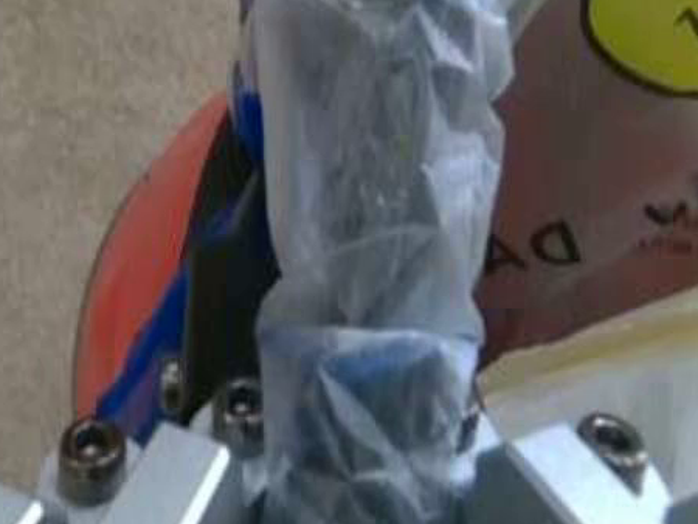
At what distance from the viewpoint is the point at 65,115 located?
19.43 inches

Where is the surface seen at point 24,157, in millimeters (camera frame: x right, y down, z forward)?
(-212, -51, 470)

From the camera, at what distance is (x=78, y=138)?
49.3 centimetres

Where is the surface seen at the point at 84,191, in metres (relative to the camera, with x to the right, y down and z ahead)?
(-0.175, -0.035, 0.485)

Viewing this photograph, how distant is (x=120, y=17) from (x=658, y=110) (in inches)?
17.45

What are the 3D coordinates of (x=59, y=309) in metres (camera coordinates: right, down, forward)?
(-0.180, 0.022, 0.454)

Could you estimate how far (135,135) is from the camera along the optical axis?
20.34 inches

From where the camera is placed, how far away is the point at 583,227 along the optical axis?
0.20 metres

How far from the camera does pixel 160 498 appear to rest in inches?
3.14

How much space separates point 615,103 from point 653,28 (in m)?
0.02

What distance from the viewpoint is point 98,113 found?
1.659ft

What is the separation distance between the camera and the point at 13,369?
0.43 m

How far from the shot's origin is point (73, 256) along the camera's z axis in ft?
1.54

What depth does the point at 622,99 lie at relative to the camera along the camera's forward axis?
176 mm
